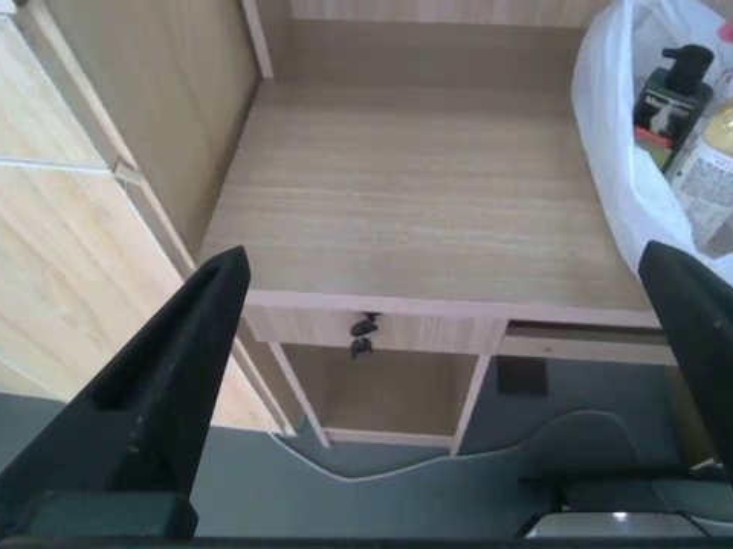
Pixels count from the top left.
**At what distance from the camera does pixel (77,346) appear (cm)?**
Approx. 79.4 cm.

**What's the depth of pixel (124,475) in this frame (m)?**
Approx. 0.075 m.

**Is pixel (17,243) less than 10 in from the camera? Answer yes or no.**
No.

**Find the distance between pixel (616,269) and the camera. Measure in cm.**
Approx. 48.7 cm.

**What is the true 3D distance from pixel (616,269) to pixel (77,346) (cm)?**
Approx. 76.2 cm.

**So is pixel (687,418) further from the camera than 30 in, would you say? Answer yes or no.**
Yes.

